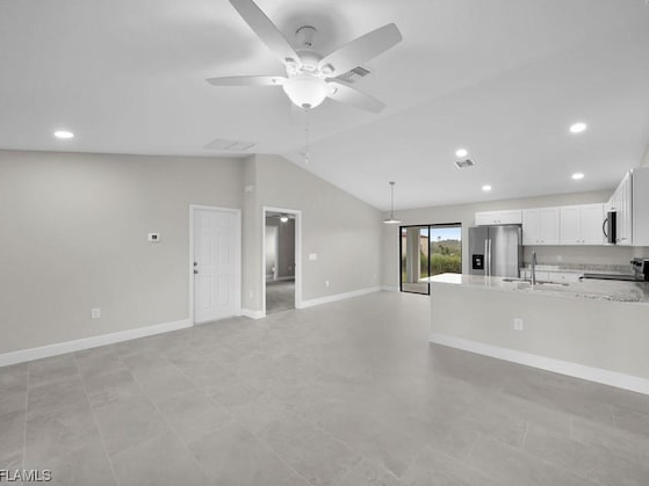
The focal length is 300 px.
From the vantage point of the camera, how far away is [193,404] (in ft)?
8.70

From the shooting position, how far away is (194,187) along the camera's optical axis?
511 cm

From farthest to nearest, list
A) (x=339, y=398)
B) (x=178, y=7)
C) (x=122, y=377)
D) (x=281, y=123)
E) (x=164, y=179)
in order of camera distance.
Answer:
(x=164, y=179) > (x=281, y=123) > (x=122, y=377) > (x=339, y=398) > (x=178, y=7)

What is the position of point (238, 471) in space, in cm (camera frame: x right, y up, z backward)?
(-51, -137, -185)

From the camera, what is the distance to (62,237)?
13.1 feet

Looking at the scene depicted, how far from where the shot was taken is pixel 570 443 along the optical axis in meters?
1.92

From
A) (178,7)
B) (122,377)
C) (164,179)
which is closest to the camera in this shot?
(178,7)

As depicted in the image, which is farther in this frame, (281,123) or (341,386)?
(281,123)

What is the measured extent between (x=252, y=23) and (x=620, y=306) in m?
3.75

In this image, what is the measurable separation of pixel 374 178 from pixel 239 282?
344cm

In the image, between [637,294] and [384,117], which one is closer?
[637,294]

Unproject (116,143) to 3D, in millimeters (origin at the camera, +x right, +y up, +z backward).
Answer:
(-2514, 1214, -3848)

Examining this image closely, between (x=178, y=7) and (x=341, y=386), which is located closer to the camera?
(x=178, y=7)

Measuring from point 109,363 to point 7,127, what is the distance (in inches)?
101

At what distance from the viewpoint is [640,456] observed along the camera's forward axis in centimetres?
178

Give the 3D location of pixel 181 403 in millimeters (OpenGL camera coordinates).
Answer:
(-1214, -1374, -2679)

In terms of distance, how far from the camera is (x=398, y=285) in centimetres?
840

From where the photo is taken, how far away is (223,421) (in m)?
2.37

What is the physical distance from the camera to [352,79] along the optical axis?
268 centimetres

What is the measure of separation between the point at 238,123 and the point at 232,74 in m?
1.21

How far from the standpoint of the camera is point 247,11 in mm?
1358

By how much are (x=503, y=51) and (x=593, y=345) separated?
9.41 ft

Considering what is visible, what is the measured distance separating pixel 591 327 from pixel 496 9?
299cm
